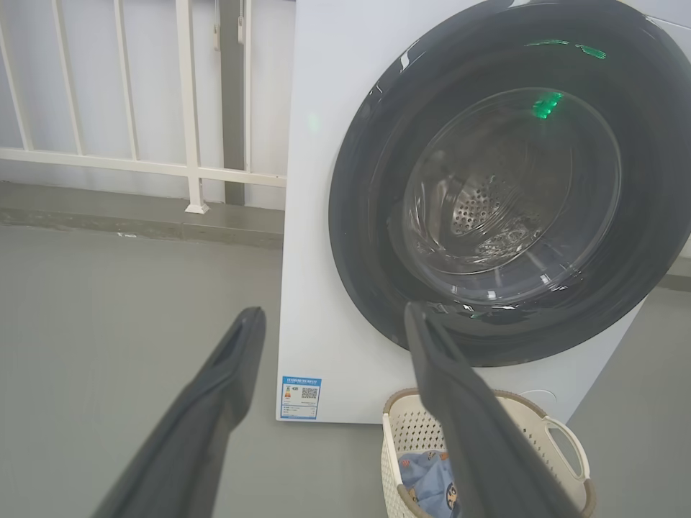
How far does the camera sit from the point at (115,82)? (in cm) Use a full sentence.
By my estimate, the point at (115,82) is 106.0 centimeters from the camera.
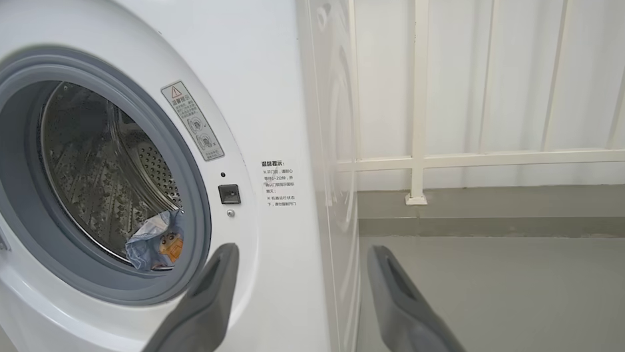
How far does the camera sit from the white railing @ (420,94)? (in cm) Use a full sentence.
By my estimate, the white railing @ (420,94) is 100.1 centimeters from the camera.
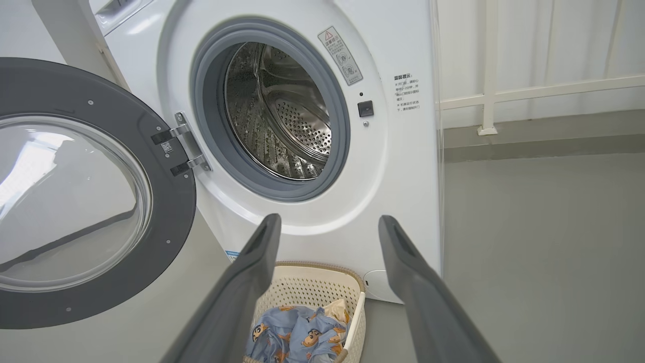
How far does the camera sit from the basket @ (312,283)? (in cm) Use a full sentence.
By my estimate, the basket @ (312,283) is 58.5 centimeters from the camera.
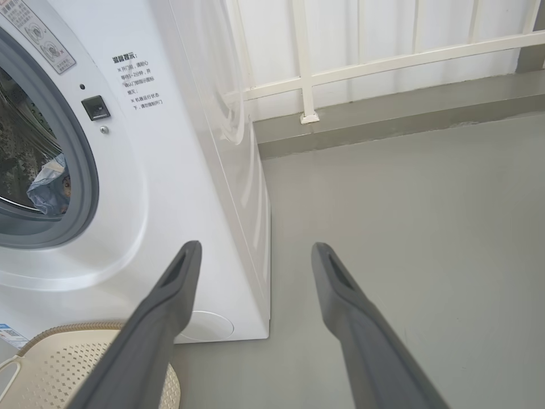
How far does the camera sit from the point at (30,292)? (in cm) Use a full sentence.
By my estimate, the point at (30,292) is 41.9 centimeters from the camera.
